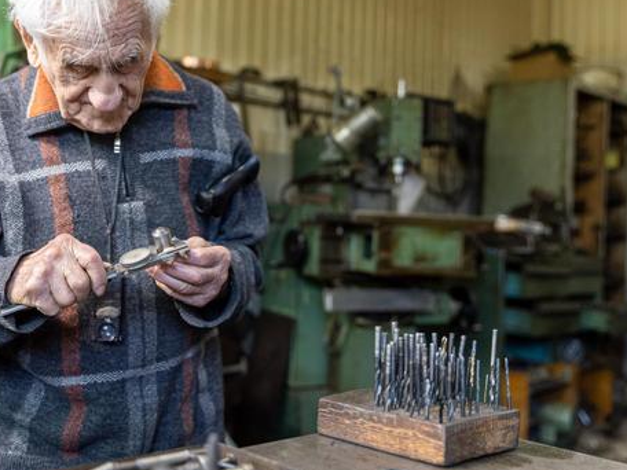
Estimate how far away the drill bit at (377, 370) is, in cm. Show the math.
Opposite edges: (378, 325), (377, 405)
Real size ≈ 10.8 cm
Apparent size = √((378 − 377)² + (405 − 325)²) = 80 px
Focal length ≈ 750 px
Distance = focal length × real size / apparent size = 750 × 10.8 / 80 = 101.3 cm
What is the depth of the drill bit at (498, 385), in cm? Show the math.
Opposite edges: (498, 358), (498, 406)
Real size ≈ 6.5 cm
Apparent size = 406 − 358 = 48 px
Distance = focal length × real size / apparent size = 750 × 6.5 / 48 = 101.6 cm
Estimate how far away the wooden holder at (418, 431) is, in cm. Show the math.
Opposite edges: (317, 418), (519, 442)
Real size ≈ 25.6 cm
Apparent size = √((519 − 317)² + (442 − 418)²) = 203 px
Distance = focal length × real size / apparent size = 750 × 25.6 / 203 = 94.6 cm
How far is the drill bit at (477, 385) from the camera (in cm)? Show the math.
Opposite edges: (478, 360), (476, 412)
Real size ≈ 7.1 cm
Apparent size = √((478 − 476)² + (412 − 360)²) = 52 px
Distance = focal length × real size / apparent size = 750 × 7.1 / 52 = 102.4 cm
